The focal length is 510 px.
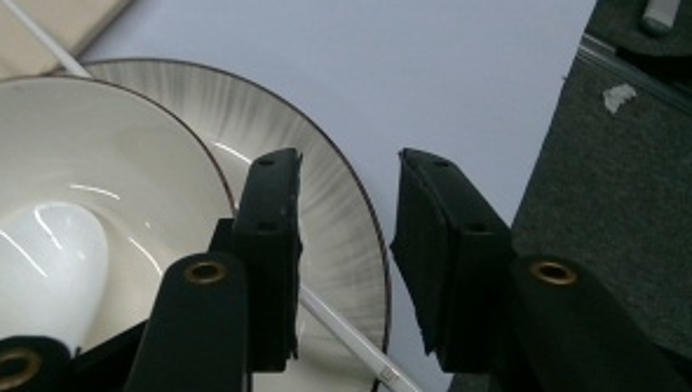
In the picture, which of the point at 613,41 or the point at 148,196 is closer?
the point at 148,196

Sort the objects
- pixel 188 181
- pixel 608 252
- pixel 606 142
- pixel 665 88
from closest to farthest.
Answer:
pixel 188 181 < pixel 608 252 < pixel 606 142 < pixel 665 88

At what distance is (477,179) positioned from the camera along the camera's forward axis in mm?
244

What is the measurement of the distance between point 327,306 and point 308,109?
97mm

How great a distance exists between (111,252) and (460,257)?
14.4 cm

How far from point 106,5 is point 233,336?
0.230 m

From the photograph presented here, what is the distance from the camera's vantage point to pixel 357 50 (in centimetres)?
26.1

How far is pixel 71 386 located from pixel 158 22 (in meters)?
0.225

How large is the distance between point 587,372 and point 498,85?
23.3 cm

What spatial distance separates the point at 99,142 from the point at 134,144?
13mm

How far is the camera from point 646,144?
108.2 centimetres

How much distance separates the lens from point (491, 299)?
0.078m

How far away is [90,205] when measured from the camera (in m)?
0.175

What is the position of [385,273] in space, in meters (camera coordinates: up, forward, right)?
(-0.027, 0.180, 0.013)

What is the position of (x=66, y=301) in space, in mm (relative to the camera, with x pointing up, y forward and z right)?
(-35, 164, -93)

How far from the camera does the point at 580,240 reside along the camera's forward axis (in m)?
0.968

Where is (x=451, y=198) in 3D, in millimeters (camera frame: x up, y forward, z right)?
(0, 86, 17)

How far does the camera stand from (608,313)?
0.212ft

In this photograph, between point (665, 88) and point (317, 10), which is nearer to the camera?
point (317, 10)

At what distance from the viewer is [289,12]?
262 millimetres

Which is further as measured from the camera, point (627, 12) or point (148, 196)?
point (627, 12)

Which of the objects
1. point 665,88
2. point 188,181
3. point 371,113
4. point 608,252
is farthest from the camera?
point 665,88

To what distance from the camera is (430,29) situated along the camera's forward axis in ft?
0.903
